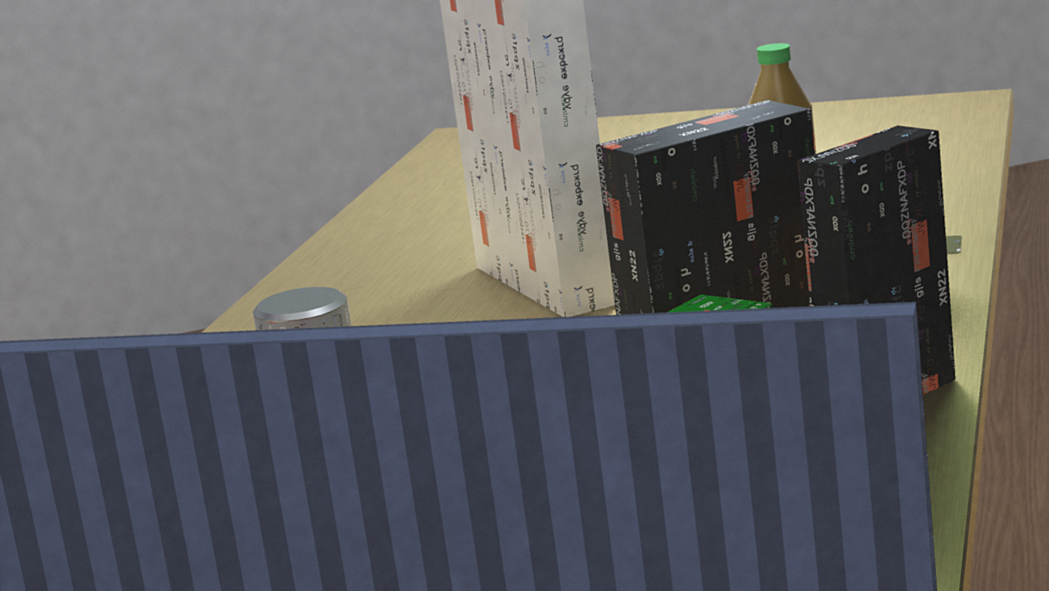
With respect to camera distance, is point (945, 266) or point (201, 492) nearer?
point (201, 492)

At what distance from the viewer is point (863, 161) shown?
1457mm

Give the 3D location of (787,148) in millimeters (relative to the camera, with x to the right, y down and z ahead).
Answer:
(210, -118, 1644)

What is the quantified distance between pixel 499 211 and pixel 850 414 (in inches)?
41.32

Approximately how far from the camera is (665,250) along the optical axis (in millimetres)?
1607

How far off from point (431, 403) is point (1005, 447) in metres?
2.77

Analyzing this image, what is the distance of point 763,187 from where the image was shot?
164.1 cm

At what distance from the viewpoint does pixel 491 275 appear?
1.98 m

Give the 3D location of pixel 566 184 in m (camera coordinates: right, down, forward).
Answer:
(0.036, -0.097, 1.795)

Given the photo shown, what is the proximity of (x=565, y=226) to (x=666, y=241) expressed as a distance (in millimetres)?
213

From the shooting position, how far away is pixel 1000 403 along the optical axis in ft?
12.29

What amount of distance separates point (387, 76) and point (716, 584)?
3.92 m

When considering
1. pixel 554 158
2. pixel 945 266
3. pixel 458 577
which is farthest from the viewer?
pixel 554 158

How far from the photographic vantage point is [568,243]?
1.81 meters

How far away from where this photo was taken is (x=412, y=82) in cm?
480.0

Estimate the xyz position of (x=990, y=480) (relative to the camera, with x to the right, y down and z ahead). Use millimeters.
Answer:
(778, 308, 3428)

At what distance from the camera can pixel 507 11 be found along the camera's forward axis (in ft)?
5.85

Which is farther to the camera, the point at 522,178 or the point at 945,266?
the point at 522,178

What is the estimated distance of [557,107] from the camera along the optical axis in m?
1.77

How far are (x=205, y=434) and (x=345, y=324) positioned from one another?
620 millimetres

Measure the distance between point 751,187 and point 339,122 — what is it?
126.67 inches

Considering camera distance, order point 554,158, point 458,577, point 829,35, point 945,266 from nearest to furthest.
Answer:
point 458,577
point 945,266
point 554,158
point 829,35

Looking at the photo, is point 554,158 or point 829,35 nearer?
point 554,158
